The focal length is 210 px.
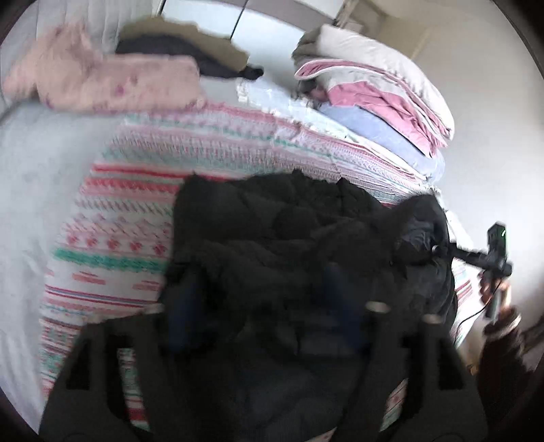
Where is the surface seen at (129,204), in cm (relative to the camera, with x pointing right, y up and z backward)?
(-16.8, 1.4, -22.2)

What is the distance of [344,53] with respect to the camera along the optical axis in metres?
0.561

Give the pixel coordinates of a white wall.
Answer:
(493, 136)

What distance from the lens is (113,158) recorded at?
25.0 cm

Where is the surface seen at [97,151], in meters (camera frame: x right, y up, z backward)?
(-0.265, 0.103, -0.242)

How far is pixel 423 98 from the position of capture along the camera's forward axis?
618mm

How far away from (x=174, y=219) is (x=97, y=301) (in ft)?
0.425

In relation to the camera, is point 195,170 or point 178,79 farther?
point 178,79

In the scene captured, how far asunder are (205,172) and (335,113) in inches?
25.80

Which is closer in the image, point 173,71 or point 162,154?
point 162,154

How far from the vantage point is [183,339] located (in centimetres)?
6.6

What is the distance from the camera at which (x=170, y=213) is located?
241 mm

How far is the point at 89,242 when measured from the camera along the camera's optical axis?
0.170 meters

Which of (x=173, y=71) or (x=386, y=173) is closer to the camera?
(x=173, y=71)

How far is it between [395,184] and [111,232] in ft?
2.494

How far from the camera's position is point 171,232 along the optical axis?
0.225m

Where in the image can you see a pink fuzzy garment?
(102, 82)

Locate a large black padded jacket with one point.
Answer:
(289, 238)

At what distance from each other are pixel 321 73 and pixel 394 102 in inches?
12.69

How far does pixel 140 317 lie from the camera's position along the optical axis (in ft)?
0.230
